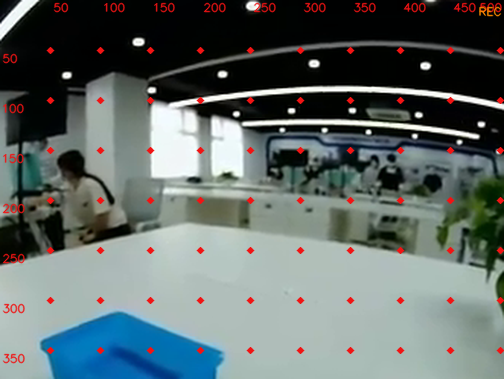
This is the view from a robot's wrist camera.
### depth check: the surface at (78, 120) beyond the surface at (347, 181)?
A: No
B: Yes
A

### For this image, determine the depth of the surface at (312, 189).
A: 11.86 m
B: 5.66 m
B

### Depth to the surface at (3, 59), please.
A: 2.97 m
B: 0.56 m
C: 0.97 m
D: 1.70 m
A

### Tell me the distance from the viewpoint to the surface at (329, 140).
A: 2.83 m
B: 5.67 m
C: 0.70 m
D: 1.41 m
B

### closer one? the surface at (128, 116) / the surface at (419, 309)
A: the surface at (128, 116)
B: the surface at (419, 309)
B

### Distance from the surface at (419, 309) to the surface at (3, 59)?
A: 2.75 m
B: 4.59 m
B

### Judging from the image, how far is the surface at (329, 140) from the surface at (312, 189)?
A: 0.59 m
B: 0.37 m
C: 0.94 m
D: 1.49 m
C

